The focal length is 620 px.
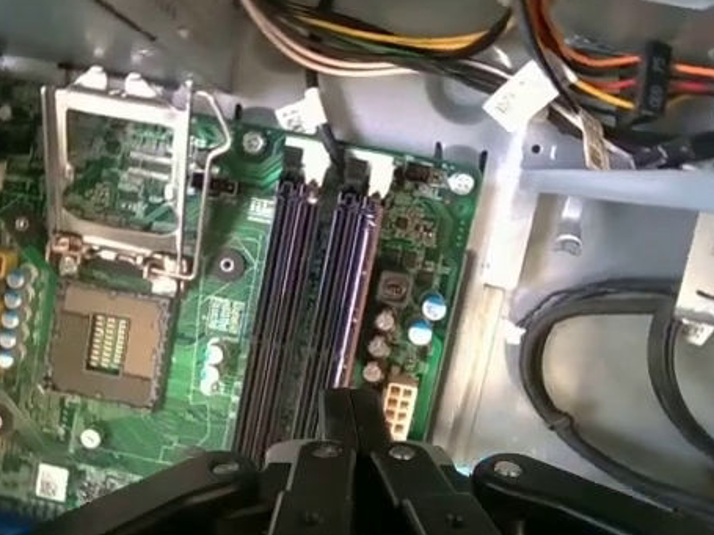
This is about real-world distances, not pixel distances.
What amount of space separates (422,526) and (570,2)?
5.49 inches

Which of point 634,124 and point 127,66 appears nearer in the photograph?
point 127,66

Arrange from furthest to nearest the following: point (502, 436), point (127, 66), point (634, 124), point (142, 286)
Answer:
point (502, 436) → point (142, 286) → point (634, 124) → point (127, 66)

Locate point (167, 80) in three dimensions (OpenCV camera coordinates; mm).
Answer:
(-56, -55, 177)

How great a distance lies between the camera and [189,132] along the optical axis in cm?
18.2

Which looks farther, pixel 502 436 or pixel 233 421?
pixel 502 436

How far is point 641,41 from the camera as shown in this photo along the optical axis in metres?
0.189

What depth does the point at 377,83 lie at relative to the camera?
0.708 feet

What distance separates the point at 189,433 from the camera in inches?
8.85

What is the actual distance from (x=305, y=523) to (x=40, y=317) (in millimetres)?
163

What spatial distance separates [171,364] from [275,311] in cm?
4.4

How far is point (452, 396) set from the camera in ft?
0.779

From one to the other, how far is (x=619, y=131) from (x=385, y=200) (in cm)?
7.5

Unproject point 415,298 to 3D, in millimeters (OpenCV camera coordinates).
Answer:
(20, 11, 217)

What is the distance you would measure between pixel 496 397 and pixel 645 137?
0.349 ft

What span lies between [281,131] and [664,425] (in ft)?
0.600

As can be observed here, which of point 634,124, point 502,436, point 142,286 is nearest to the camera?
point 634,124

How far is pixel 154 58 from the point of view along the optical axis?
14.7cm

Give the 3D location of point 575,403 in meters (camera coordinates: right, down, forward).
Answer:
(0.083, 0.052, 0.246)

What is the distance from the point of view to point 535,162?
0.218 m

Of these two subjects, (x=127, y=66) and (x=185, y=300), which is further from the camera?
(x=185, y=300)

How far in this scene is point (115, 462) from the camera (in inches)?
8.85

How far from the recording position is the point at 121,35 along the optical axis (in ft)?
0.391
